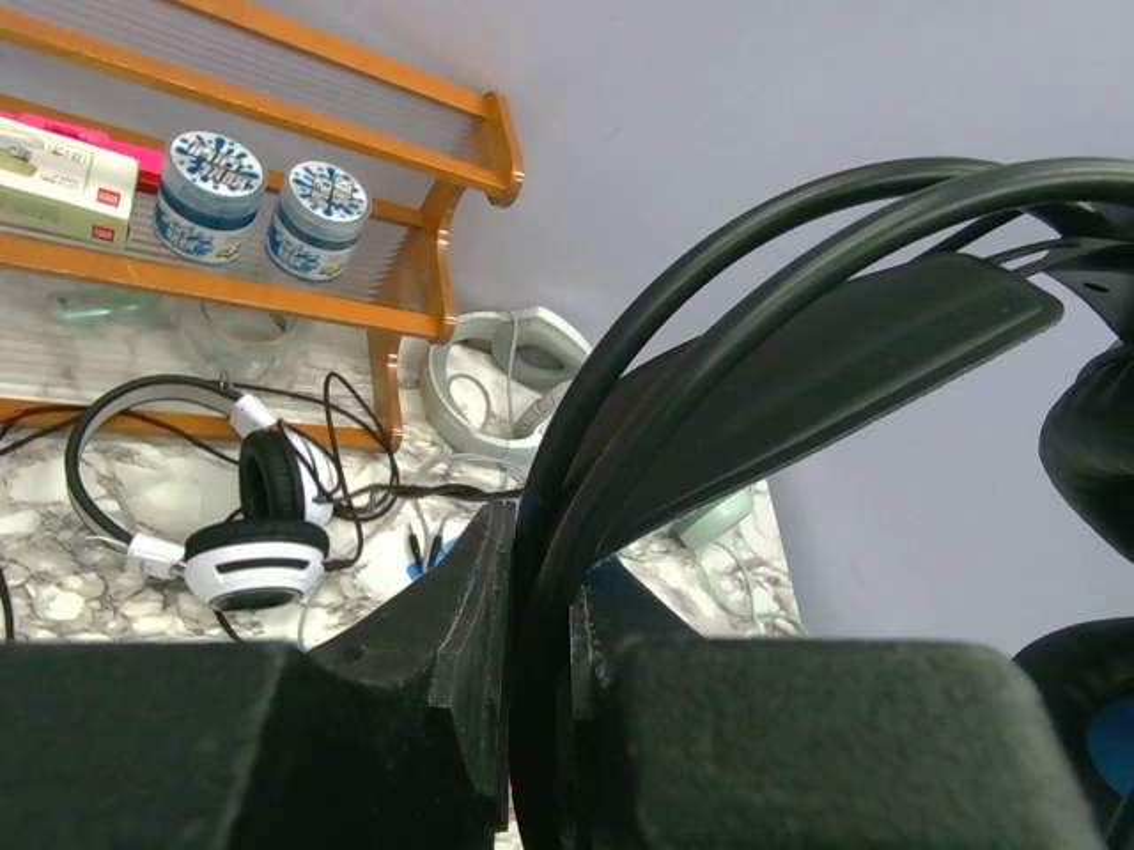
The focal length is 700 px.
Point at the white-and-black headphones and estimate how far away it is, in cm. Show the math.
Position in the image: (261, 558)
Edges: (161, 577), (249, 395)
Span in the image = √((249 - 161)² + (577 - 395)²) = 202 px
Real span ≈ 15.6 cm
Depth = focal length · real span / span in the image = 700 · 15.6 / 202 = 54.1 cm
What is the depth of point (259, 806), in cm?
2.9
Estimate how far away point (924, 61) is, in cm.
58.6
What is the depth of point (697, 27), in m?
0.543
